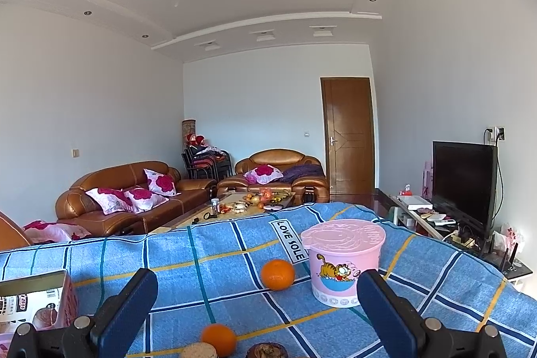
Looking at the orange near [278, 273], how wide is it (cm)?
4.6
What's the length of the vector from the pink tin near [344, 248] to the blue checked cloth near [208, 266] (cm)?
20.1
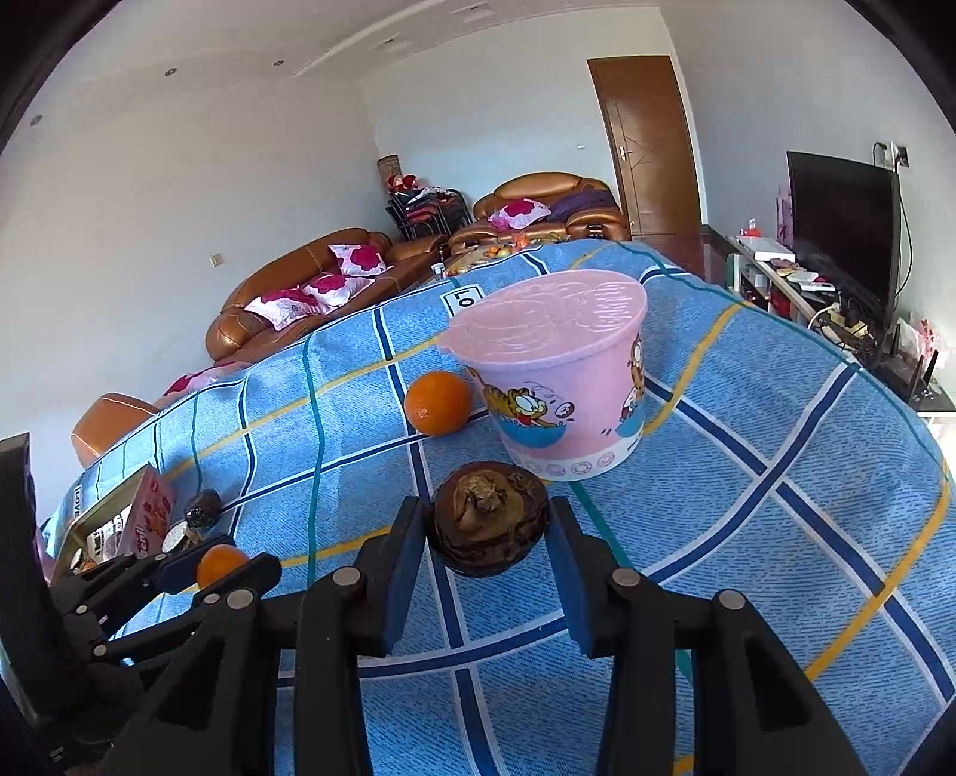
Looking at the dark brown round fruit near [489, 516], how wide is it (cm)?
3.4
What's the length of the vector from the orange near [440, 397] to the blue checked cloth near [778, 478] (cm)?
20.0
